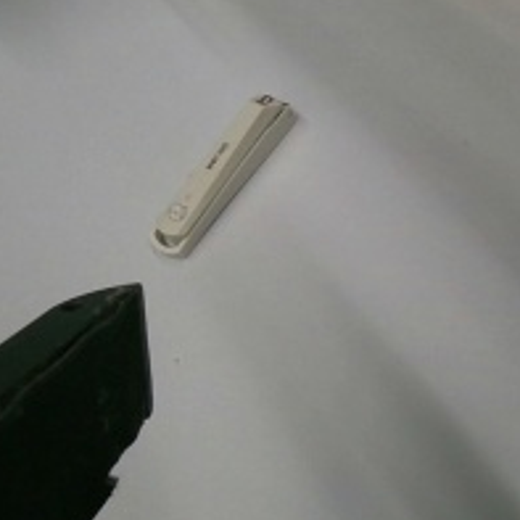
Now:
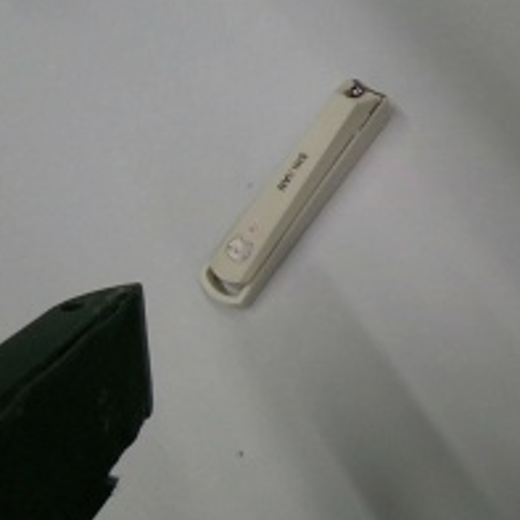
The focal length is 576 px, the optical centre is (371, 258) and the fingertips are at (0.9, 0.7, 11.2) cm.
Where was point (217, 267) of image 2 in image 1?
[162, 226]
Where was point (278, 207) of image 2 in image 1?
[207, 180]
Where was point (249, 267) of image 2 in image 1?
[184, 224]
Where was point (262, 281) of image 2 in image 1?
[197, 236]
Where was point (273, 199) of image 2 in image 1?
[203, 175]
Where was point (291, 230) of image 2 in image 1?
[218, 198]
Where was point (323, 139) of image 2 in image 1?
[239, 132]
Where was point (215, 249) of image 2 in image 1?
[160, 214]
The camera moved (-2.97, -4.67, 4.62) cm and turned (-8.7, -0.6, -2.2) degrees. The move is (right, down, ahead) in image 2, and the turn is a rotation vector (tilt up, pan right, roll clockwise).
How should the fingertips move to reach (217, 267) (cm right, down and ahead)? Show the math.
Same point in image 1: (162, 226)
Lens distortion: small
With the camera's turn undone = (162, 226) rotated by (8.7, 0.6, 2.2) degrees = (168, 129)
Parallax in y = 129 − 267 = -138 px
Pixels from centre = 129 − 258 = -129 px
Depth = (focal length × move down − pixels from centre × move ahead) ÷ parallax = (576 × (-4.67) − (-129) × 4.62) ÷ (-138) = (-2689.92 − (-595.98)) ÷ (-138) = -2093.94 ÷ (-138) = 15.2 cm
Right of the camera = (x − centre x) × depth ÷ focal length = (217 − 371) × 15.2 ÷ 576 = -4.1 cm
Down from the camera = (y − centre y) × depth ÷ focal length = (267 − 258) × 15.2 ÷ 576 = 0.2 cm
From the fingertips = (right, down, depth) − fingertips = (-4.1, 0.2, 15.2) − (0.9, 0.7, 11.2) = (-5.0, -0.5, 4.0) cm
Between the fingers? no
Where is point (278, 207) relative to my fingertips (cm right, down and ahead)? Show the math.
Same point in image 1: (207, 180)
Lens distortion: small
With the camera's turn undone = (207, 180) rotated by (8.7, 0.6, 2.2) degrees = (213, 82)
Parallax in y = 82 − 207 = -125 px
Pixels from centre = 82 − 258 = -176 px
Depth = (focal length × move down − pixels from centre × move ahead) ÷ parallax = (576 × (-4.67) − (-176) × 4.62) ÷ (-125) = (-2689.92 − (-813.12)) ÷ (-125) = -1876.8 ÷ (-125) = 15.0 cm
Right of the camera = (x − centre x) × depth ÷ focal length = (278 − 371) × 15.0 ÷ 576 = -2.4 cm
Down from the camera = (y − centre y) × depth ÷ focal length = (207 − 258) × 15.0 ÷ 576 = -1.3 cm
From the fingertips = (right, down, depth) − fingertips = (-2.4, -1.3, 15.0) − (0.9, 0.7, 11.2) = (-3.3, -2.0, 3.8) cm
Between the fingers? no
